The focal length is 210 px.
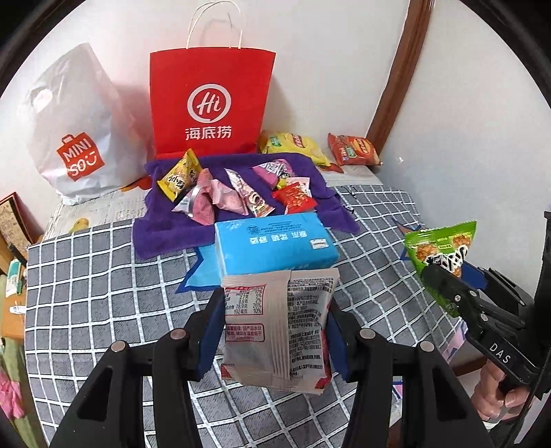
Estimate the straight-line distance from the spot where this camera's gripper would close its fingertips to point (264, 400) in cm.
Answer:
16.6

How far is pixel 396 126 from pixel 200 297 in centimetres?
77.7

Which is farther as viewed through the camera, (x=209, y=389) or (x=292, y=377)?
(x=209, y=389)

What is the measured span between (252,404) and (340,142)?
670mm

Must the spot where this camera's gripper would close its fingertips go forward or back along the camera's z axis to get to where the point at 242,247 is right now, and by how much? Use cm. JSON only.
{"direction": "forward", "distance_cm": 12.8}

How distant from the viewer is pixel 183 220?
32.9 cm

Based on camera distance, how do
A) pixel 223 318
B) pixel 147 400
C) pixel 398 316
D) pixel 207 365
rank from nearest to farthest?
pixel 207 365 < pixel 223 318 < pixel 147 400 < pixel 398 316

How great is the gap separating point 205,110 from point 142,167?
181 mm

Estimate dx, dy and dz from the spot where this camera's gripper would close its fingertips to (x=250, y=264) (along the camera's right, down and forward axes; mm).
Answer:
(-24, -5, 118)

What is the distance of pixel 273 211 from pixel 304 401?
1.023 ft

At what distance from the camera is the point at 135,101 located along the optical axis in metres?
0.33

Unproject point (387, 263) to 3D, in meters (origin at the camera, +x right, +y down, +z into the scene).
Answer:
(0.222, 0.045, 0.362)

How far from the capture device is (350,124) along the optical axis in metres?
0.61

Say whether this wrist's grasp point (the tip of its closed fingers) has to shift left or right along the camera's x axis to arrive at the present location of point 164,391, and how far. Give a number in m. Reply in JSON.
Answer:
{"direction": "left", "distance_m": 0.032}

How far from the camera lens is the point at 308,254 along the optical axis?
27.4 cm

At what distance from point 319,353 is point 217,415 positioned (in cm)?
18.3

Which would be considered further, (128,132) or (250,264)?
(128,132)

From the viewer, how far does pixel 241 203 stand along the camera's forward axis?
36.8cm

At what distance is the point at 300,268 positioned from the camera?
269 mm

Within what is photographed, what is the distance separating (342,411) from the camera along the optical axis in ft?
0.64

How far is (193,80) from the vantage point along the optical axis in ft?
0.93

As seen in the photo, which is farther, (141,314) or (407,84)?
(407,84)

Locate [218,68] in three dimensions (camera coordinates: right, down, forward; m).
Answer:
(-0.095, -0.306, 0.280)

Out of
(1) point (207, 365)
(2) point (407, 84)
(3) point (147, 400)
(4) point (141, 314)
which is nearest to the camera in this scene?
(1) point (207, 365)

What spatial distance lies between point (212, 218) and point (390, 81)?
28.32 inches

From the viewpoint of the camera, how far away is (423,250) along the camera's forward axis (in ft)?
0.46

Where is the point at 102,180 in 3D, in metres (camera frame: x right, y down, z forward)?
(-0.343, -0.120, 0.317)
